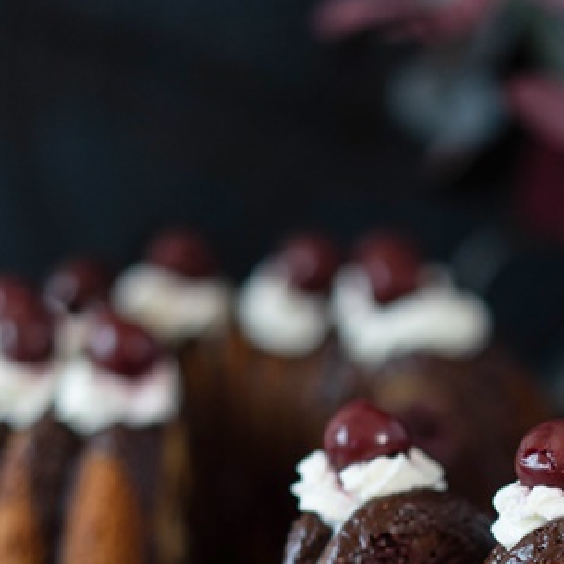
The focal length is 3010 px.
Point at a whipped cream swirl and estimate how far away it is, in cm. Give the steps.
Pixel: (409, 318)
Edge pixels: (333, 313), (490, 326)
Apparent span = sqrt((490 - 333)**2 + (326 - 313)**2) = 158 px
True span ~ 4.4 cm
Depth = focal length * true span / apparent span = 3010 * 4.4 / 158 = 83.8 cm
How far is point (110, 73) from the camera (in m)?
1.048
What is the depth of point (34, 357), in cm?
78.2
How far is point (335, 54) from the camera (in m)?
1.039
